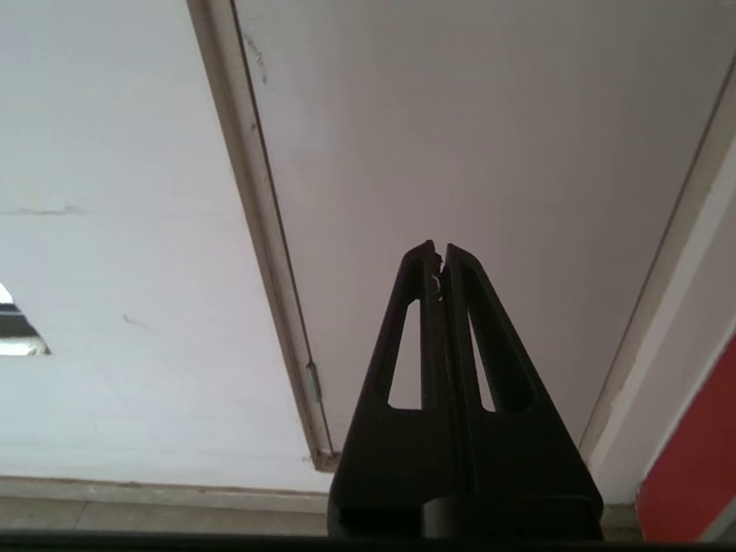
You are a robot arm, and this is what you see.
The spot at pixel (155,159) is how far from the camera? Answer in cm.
59.7cm
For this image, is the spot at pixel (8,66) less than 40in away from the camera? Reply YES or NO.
YES
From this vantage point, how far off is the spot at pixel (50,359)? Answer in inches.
34.8in
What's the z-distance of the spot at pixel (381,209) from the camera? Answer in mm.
640mm
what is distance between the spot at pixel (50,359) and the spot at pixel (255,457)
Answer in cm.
41.7cm
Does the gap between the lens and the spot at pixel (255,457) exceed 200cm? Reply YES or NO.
NO
